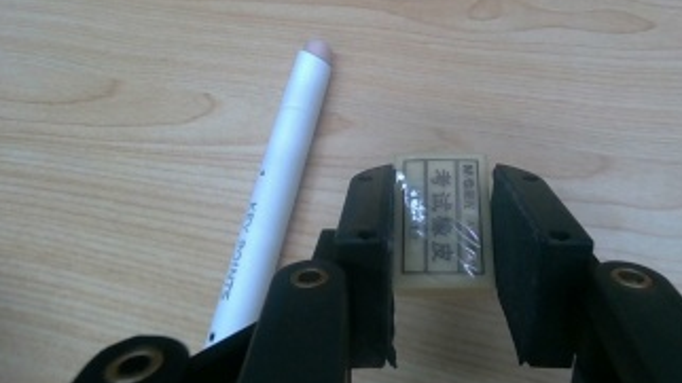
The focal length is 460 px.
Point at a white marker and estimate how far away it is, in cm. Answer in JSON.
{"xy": [267, 212], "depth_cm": 13.2}
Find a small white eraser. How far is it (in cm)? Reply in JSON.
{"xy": [443, 221], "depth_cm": 10.7}
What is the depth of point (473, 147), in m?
0.147
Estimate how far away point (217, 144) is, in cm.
15.8
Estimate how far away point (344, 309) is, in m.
0.065
